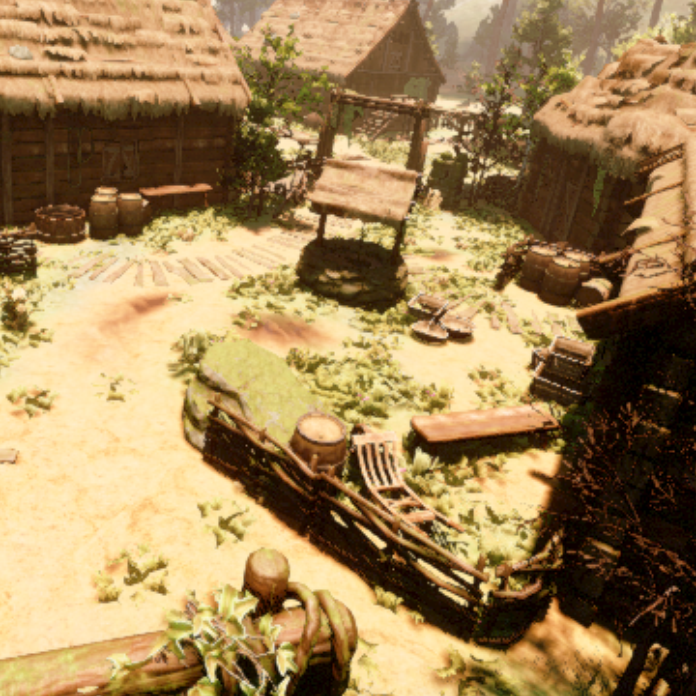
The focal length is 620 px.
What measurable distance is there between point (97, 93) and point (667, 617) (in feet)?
50.5

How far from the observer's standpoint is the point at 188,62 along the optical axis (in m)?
17.1

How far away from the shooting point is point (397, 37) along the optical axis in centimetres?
3638

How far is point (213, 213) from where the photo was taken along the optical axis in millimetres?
18166

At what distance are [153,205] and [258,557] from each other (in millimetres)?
17175

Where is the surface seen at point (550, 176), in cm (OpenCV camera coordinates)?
(670, -593, 2178)

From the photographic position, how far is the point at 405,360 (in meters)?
12.4

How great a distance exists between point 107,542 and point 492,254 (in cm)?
1427

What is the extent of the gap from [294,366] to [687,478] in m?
6.37

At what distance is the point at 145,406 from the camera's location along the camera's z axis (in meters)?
9.59

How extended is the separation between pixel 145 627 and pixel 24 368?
5.38 meters

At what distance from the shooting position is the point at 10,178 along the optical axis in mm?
14450

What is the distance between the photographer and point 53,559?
281 inches

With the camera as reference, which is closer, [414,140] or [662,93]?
[662,93]

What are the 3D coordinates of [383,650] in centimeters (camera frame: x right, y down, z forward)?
(27, 292, 679)

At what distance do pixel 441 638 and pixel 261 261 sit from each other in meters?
10.5

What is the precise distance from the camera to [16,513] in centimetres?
752

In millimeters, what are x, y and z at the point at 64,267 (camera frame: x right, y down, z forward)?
(-6634, -1858, 13515)

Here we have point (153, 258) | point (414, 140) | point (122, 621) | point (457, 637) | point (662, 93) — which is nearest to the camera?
point (122, 621)

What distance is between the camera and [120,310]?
1223 cm

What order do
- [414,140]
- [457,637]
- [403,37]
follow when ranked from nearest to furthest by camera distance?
[457,637], [414,140], [403,37]

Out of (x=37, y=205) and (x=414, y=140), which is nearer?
(x=37, y=205)

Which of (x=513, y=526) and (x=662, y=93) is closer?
(x=513, y=526)
